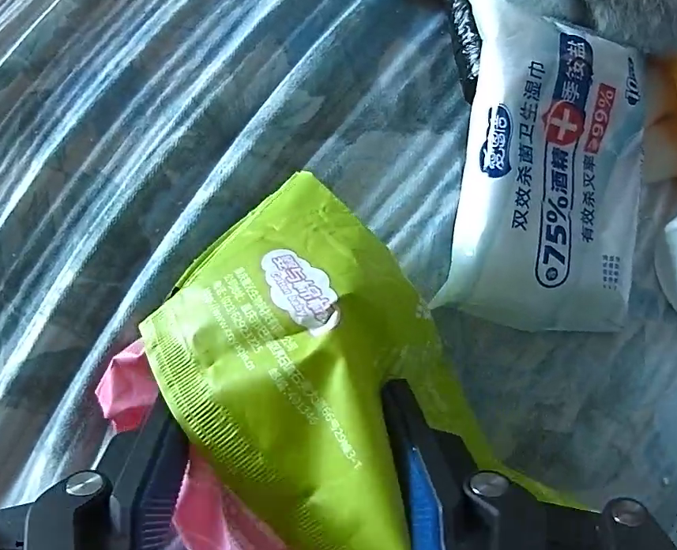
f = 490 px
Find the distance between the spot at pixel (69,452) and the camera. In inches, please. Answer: 5.3 in
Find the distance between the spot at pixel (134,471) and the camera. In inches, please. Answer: 3.0 in
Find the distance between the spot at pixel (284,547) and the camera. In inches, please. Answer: 3.5 in
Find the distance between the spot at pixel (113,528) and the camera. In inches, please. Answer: 2.5 in
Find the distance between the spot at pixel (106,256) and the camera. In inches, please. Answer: 6.0 in
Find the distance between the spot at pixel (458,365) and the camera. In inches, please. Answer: 5.8 in
